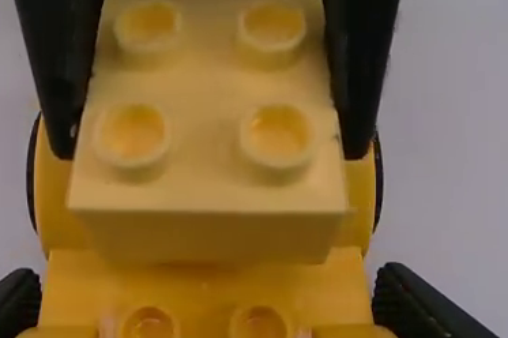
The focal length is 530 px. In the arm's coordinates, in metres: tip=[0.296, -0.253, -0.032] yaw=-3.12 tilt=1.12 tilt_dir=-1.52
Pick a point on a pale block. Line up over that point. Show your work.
Pale block: at (202, 126)
Spot straight below the gripper: (209, 296)
Error right in the image ≈ 0.001 m
Error up in the image ≈ 0.010 m
Image right, in the arm's axes = (cos(yaw), sin(yaw)) = (cos(-3.12), sin(-3.12)) = (-1.000, -0.022)
Image up, in the arm's axes = (-sin(yaw), cos(yaw)) = (0.022, -1.000)
Move = error right × image right + error up × image up = 0.001 × (-1.000, -0.022) + 0.010 × (0.022, -1.000) = (-0.001, -0.010) m
Goal = tip + move = (0.296, -0.253) + (-0.001, -0.010) = (0.295, -0.263) m
Length of the move = √((-0.001)² + (-0.010)²) = 0.010 m
Lined up to begin with (within 0.02 m)? 0.010 < 0.02, so yes
